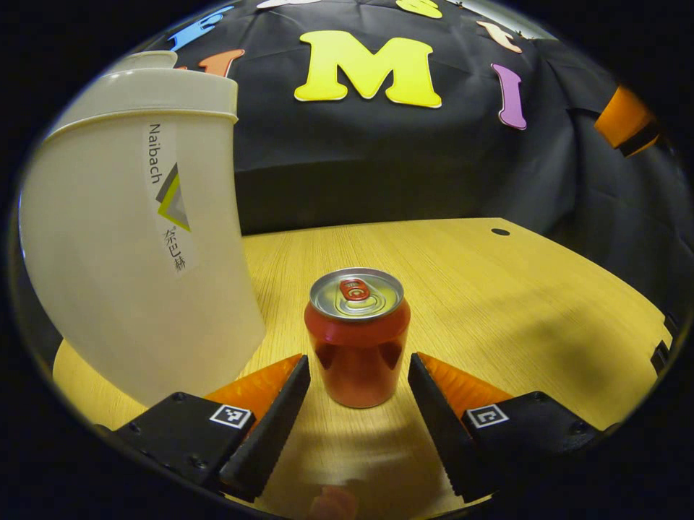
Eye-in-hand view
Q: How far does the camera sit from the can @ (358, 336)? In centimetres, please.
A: 10.1 centimetres.
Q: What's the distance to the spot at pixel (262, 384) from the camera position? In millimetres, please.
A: 97 millimetres.
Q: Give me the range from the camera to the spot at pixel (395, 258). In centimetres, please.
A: 37.3 centimetres.
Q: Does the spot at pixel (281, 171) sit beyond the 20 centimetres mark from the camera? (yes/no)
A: Yes.
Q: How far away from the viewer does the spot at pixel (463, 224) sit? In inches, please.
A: 21.0 inches.
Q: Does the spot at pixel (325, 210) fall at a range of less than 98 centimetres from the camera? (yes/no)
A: Yes.
